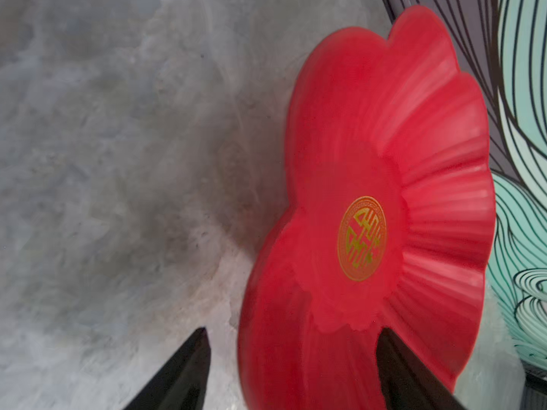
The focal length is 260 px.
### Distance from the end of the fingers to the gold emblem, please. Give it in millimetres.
119

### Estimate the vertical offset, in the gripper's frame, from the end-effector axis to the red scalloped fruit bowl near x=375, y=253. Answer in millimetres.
down 48

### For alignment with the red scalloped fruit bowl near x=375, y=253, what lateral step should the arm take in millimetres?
right 70

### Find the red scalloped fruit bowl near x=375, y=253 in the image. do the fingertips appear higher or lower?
lower

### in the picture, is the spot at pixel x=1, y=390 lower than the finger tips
yes

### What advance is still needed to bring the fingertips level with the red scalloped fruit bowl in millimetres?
104

